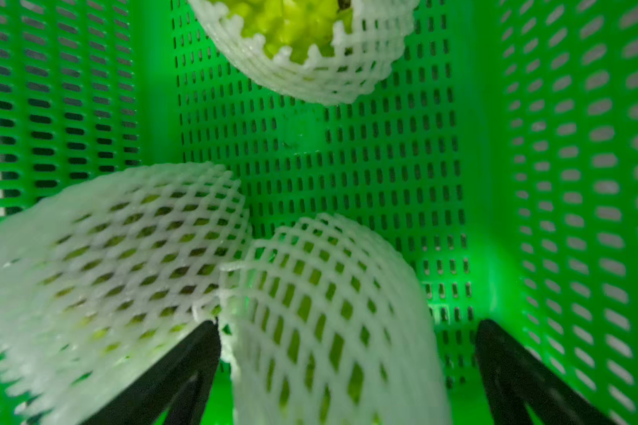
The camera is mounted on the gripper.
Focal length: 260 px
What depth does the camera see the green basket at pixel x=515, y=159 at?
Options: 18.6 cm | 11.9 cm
11.9 cm
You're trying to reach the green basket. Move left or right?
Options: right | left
right
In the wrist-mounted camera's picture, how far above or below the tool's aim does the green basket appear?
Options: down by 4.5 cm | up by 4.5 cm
up by 4.5 cm
